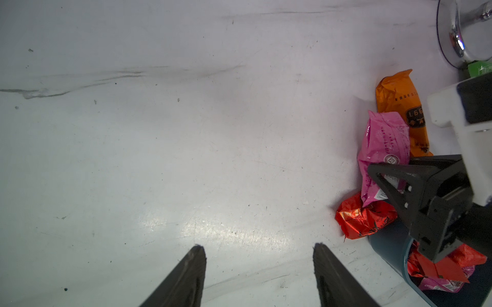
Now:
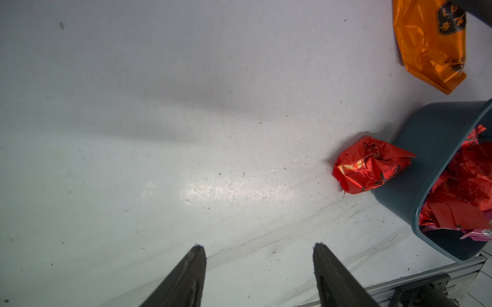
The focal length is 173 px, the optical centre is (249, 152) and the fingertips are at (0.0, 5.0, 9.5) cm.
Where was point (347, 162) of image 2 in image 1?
[347, 209]
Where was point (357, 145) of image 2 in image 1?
[355, 197]
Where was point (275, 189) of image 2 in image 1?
[288, 225]
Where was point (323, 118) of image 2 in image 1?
[329, 173]
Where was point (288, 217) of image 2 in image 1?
[297, 252]
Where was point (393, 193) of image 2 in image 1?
[386, 244]
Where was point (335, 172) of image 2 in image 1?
[337, 217]
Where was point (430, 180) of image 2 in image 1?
[413, 232]
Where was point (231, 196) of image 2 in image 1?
[254, 226]
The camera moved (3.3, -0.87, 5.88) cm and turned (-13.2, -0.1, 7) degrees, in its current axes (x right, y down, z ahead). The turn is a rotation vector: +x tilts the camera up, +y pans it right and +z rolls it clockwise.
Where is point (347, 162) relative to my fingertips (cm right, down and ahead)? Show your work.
Match in image 1: (347, 209)
Lens distortion: small
With the camera's turn undone = (347, 209) rotated by (13.2, 0.1, -7) degrees = (347, 156)
Disparity in y = 156 - 162 = -6 px, too small to triangulate
Depth: about 19.2 cm
Right of the camera = (x - centre x) * depth / focal length = (347 - 249) * 19.2 / 173 = 10.9 cm
Down from the camera = (y - centre y) * depth / focal length = (162 - 152) * 19.2 / 173 = 1.1 cm
From the fingertips = (right, down, depth) - fingertips = (10.9, 1.1, 19.2) - (0.0, 5.0, 9.5) = (10.9, -3.9, 9.7) cm
Between the fingers? no
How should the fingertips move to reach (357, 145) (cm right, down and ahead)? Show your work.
Match in image 1: (355, 197)
Lens distortion: small
With the camera's turn undone = (355, 197) rotated by (13.2, 0.1, -7) degrees = (355, 143)
Disparity in x = 355 - 357 = -2 px, too small to triangulate
Depth: about 20.1 cm
Right of the camera = (x - centre x) * depth / focal length = (357 - 249) * 20.1 / 173 = 12.5 cm
Down from the camera = (y - centre y) * depth / focal length = (145 - 152) * 20.1 / 173 = -0.8 cm
From the fingertips = (right, down, depth) - fingertips = (12.5, -0.8, 20.1) - (0.0, 5.0, 9.5) = (12.5, -5.8, 10.6) cm
Between the fingers? no
